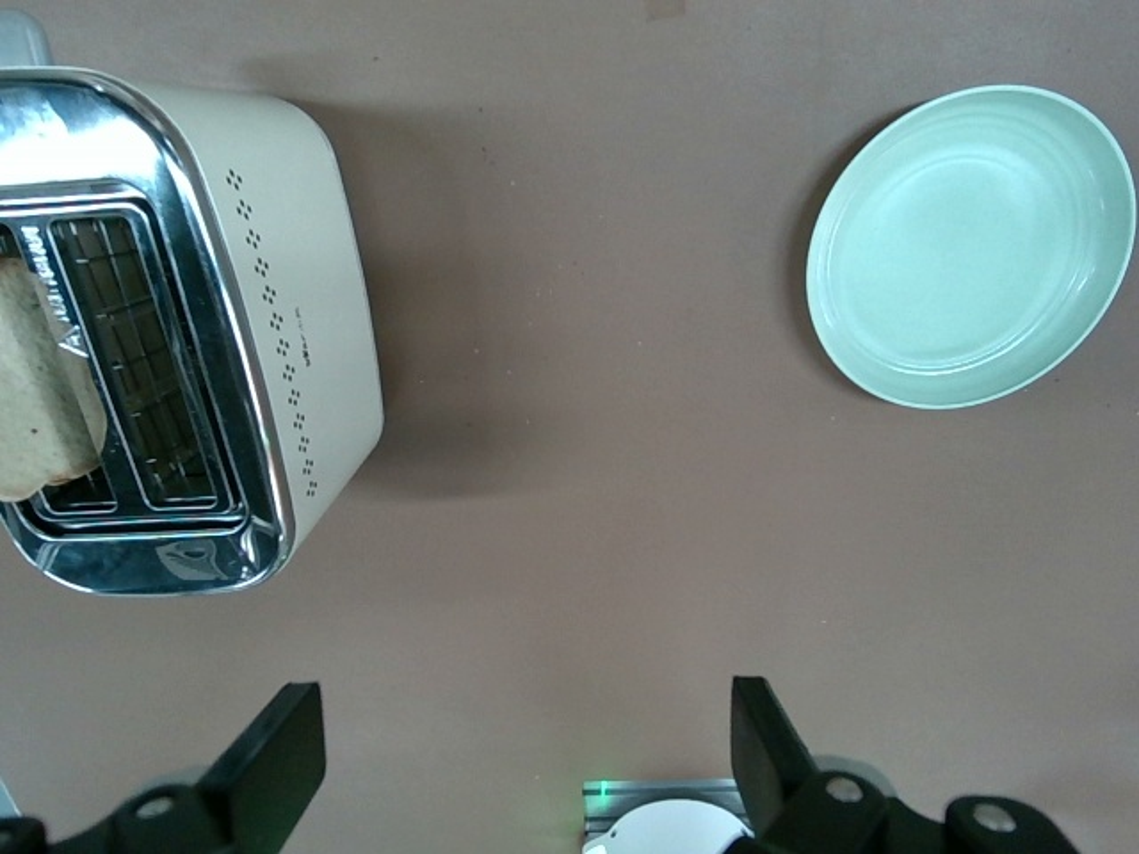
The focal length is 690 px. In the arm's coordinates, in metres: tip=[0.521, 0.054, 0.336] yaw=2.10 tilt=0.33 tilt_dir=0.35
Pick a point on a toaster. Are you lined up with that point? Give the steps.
Toaster: at (175, 214)
Where the gripper would land: (587, 324)
Gap right in the picture ≈ -0.164 m
Gap up in the picture ≈ 0.097 m
Picture right, in the arm's axes = (cos(yaw), sin(yaw)) = (cos(2.10), sin(2.10)) = (-0.505, 0.863)
Picture up, in the arm's axes = (-sin(yaw), cos(yaw)) = (-0.863, -0.505)
Move = gap right × picture right + gap up × picture up = -0.164 × (-0.505, 0.863) + 0.097 × (-0.863, -0.505) = (-0.001, -0.191) m
Goal = tip + move = (0.521, 0.054) + (-0.001, -0.191) = (0.520, -0.137) m
Distance to move = √((-0.001)² + (-0.191)²) = 0.191 m
Lined up (within 0.02 m)? 0.191 ≥ 0.02, so no
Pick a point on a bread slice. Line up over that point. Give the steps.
Bread slice: at (54, 417)
Where the gripper would land: (587, 324)
Gap right in the picture ≈ -0.245 m
Gap up in the picture ≈ 0.007 m (measured in the arm's xy plane; from this camera angle, the point appears below the landing spot)
Picture right, in the arm's axes = (cos(yaw), sin(yaw)) = (cos(2.10), sin(2.10)) = (-0.505, 0.863)
Picture up, in the arm's axes = (-sin(yaw), cos(yaw)) = (-0.863, -0.505)
Move = gap right × picture right + gap up × picture up = -0.245 × (-0.505, 0.863) + 0.007 × (-0.863, -0.505) = (0.118, -0.215) m
Goal = tip + move = (0.521, 0.054) + (0.118, -0.215) = (0.639, -0.161) m
Distance to move = √(0.118² + (-0.215)²) = 0.245 m
Lined up already (within 0.02 m)? 0.245 ≥ 0.02, so no
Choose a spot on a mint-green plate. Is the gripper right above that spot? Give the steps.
Mint-green plate: at (970, 244)
Where the gripper would land: (587, 324)
Gap right in the picture ≈ 0.251 m
Gap up in the picture ≈ 0.051 m
Picture right, in the arm's axes = (cos(yaw), sin(yaw)) = (cos(2.10), sin(2.10)) = (-0.505, 0.863)
Picture up, in the arm's axes = (-sin(yaw), cos(yaw)) = (-0.863, -0.505)
Move = gap right × picture right + gap up × picture up = 0.251 × (-0.505, 0.863) + 0.051 × (-0.863, -0.505) = (-0.171, 0.191) m
Goal = tip + move = (0.521, 0.054) + (-0.171, 0.191) = (0.350, 0.245) m
Distance to move = √((-0.171)² + 0.191²) = 0.256 m
Lined up (within 0.02 m)? 0.256 ≥ 0.02, so no
